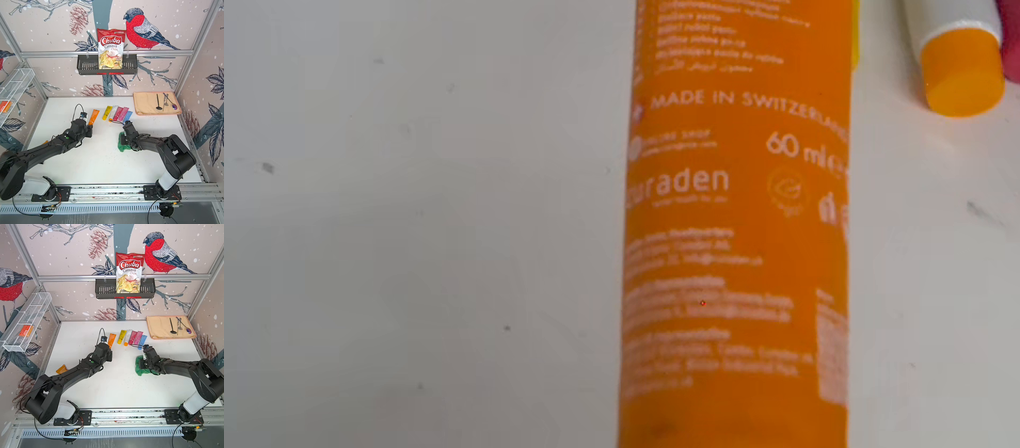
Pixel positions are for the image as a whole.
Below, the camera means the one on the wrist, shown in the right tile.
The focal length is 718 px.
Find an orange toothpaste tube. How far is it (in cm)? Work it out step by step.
Position in the image: (738, 131)
Endpoints: (624, 245), (847, 249)
Size in pixels = sqrt((847 - 624)^2 + (249 - 245)^2) = 223 px
Real size ≈ 3.1 cm
Depth = focal length * real size / size in pixels = 718 * 3.1 / 223 = 10.0 cm
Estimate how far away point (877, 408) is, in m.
0.222
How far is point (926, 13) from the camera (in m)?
0.266
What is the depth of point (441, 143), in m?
0.249
